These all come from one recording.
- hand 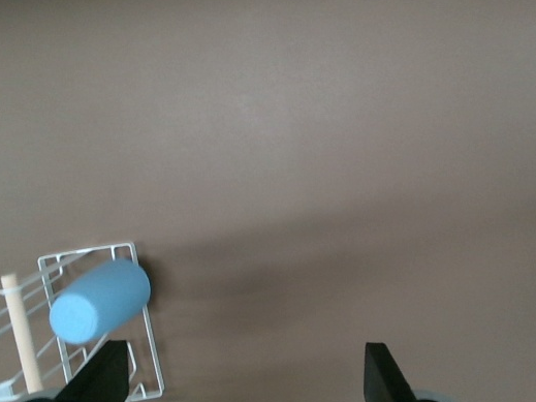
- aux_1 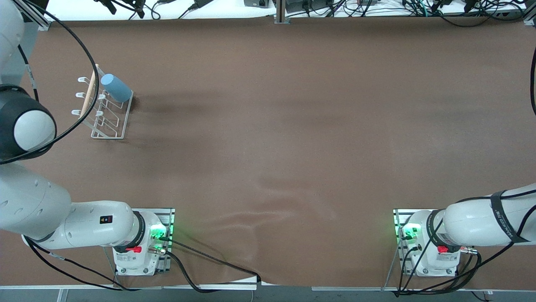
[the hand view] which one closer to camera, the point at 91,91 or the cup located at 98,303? the cup located at 98,303
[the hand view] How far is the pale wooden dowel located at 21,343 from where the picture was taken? 415 millimetres
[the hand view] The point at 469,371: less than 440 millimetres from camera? no
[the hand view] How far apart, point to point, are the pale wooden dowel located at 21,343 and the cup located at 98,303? 83 millimetres
